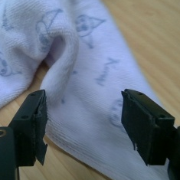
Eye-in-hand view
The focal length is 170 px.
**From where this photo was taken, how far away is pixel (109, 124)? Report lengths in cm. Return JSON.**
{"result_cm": 11.1}

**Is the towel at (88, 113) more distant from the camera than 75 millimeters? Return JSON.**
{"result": true}

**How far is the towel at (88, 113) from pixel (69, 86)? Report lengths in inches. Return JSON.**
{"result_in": 1.1}

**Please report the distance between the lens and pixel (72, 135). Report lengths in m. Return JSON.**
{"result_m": 0.105}

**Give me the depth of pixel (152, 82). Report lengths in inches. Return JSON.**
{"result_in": 6.3}

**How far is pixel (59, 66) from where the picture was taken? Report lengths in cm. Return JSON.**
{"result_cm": 10.8}

